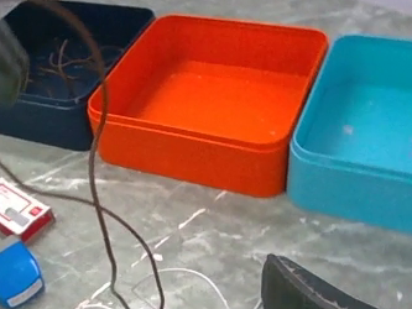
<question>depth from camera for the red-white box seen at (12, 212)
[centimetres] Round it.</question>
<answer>44 cm</answer>
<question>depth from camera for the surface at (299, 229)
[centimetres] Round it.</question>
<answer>44 cm</answer>
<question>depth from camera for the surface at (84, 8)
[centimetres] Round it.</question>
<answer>64 cm</answer>
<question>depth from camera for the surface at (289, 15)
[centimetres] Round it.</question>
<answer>70 cm</answer>
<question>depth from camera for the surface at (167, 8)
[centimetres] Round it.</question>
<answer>74 cm</answer>
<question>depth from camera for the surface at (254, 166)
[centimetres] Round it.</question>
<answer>44 cm</answer>
